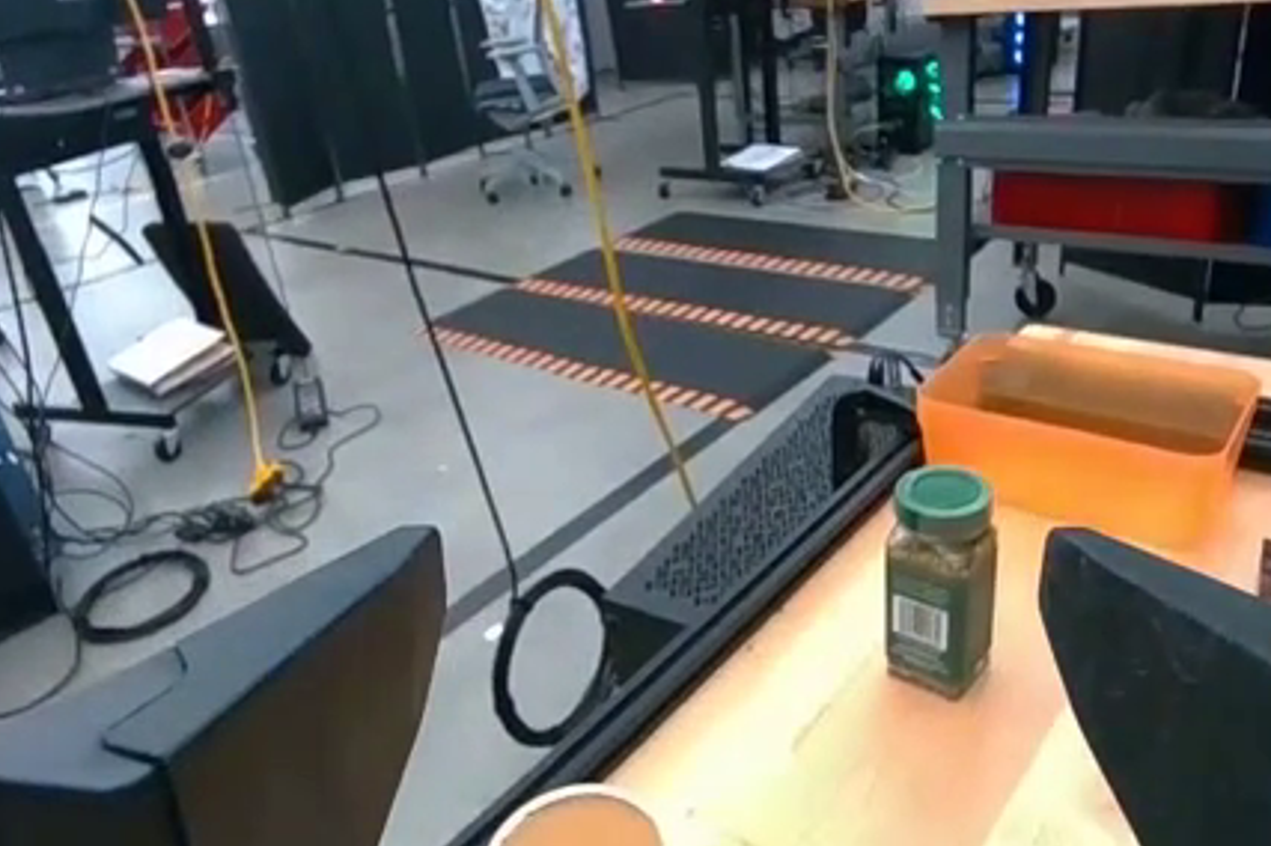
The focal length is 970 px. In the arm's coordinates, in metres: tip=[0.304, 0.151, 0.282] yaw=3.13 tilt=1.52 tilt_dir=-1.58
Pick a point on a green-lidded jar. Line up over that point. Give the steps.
Green-lidded jar: at (942, 549)
Where the gripper would land: below the image
Error right in the image ≈ 0.101 m
Error up in the image ≈ 0.294 m
Image right, in the arm's axes = (cos(yaw), sin(yaw)) = (cos(3.13), sin(3.13)) = (-1.000, 0.012)
Image up, in the arm's axes = (-sin(yaw), cos(yaw)) = (-0.012, -1.000)
Move = error right × image right + error up × image up = 0.101 × (-1.000, 0.012) + 0.294 × (-0.012, -1.000) = (-0.105, -0.293) m
Target = tip + move = (0.304, 0.151) + (-0.105, -0.293) = (0.199, -0.142) m
Length of the move = √((-0.105)² + (-0.293)²) = 0.311 m
Lined up before the move (within 0.02 m)? 0.311 ≥ 0.02, so no
